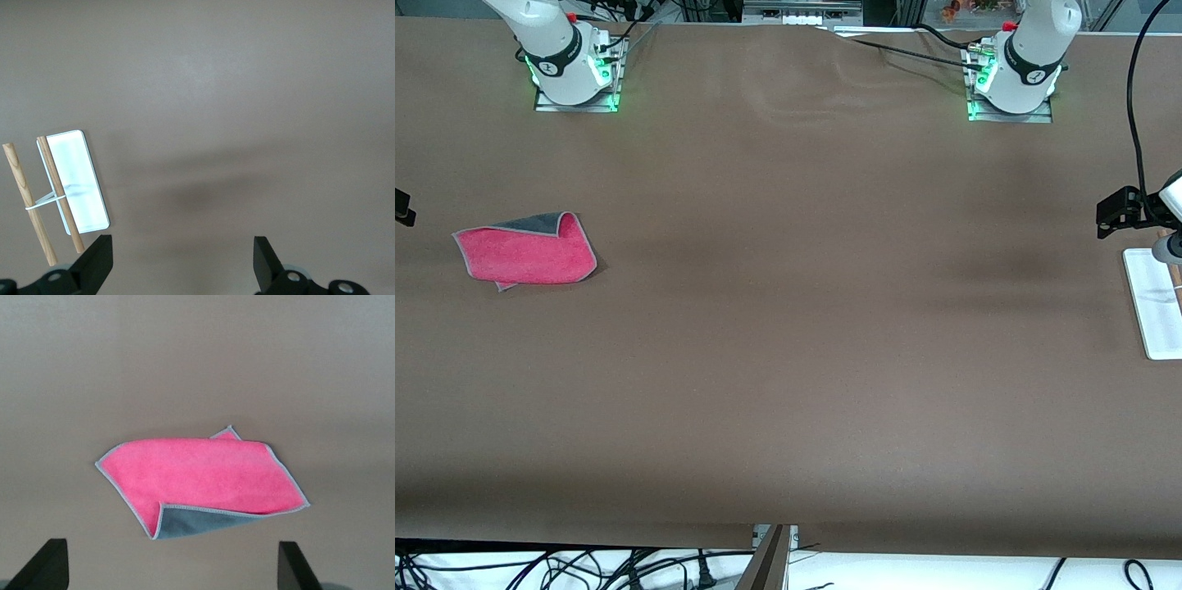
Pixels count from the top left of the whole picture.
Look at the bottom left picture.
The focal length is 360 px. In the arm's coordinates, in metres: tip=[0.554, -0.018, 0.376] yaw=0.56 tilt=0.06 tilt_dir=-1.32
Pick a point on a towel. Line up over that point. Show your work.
Towel: pixel (202, 486)
Spot straight below the gripper: (194, 415)
Offset right in the picture ≈ 0.012 m
Offset up in the picture ≈ -0.113 m
Picture right, in the arm's axes = (cos(yaw), sin(yaw)) = (cos(0.56), sin(0.56)) = (0.847, 0.531)
Picture up, in the arm's axes = (-sin(yaw), cos(yaw)) = (-0.531, 0.847)
Move = offset right × picture right + offset up × picture up = 0.012 × (0.847, 0.531) + (-0.113) × (-0.531, 0.847) = (0.070, -0.089) m
Goal = tip + move = (0.554, -0.018) + (0.070, -0.089) = (0.624, -0.107) m
Length of the move = √(0.070² + (-0.089)²) = 0.113 m
Lined up already (within 0.02 m)? 0.113 ≥ 0.02, so no
